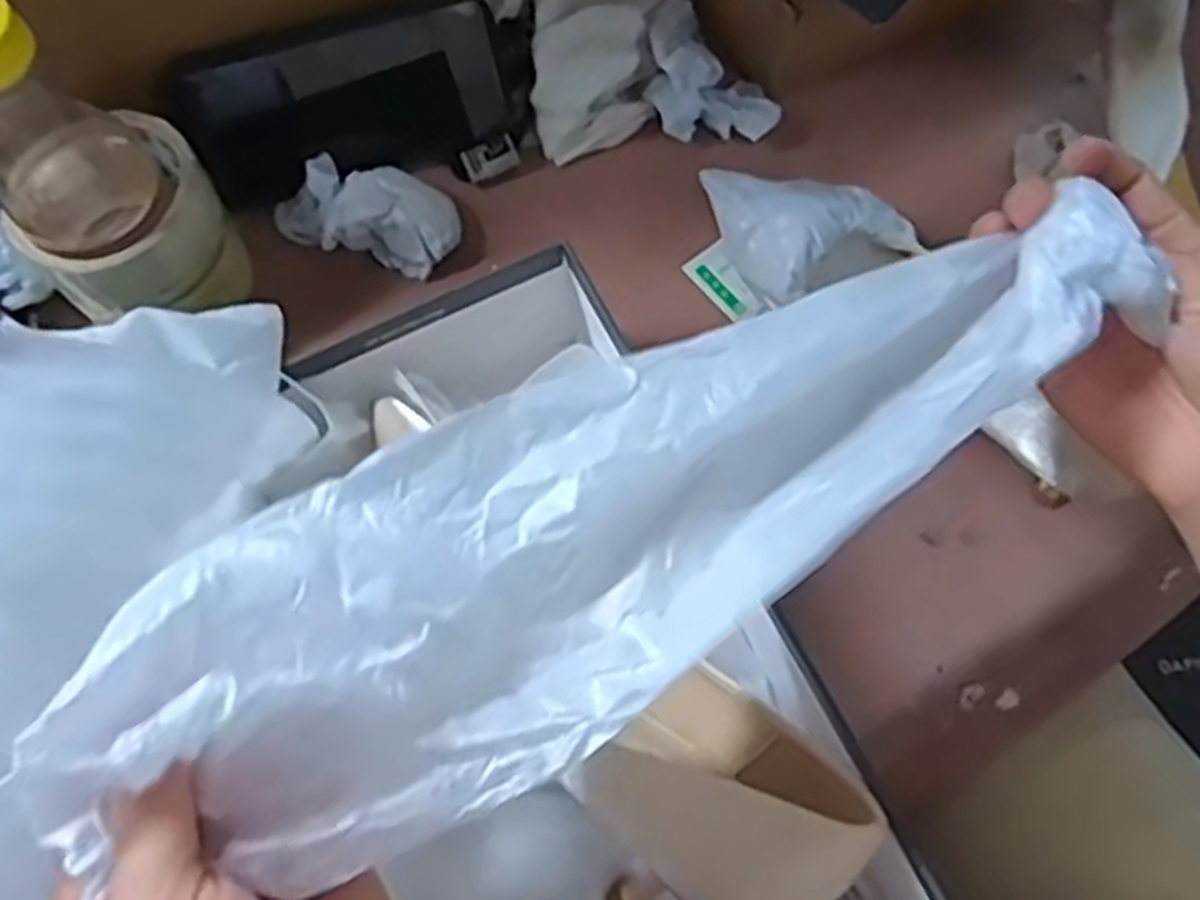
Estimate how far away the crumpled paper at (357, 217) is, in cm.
53.8
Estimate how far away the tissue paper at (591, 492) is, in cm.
28.2
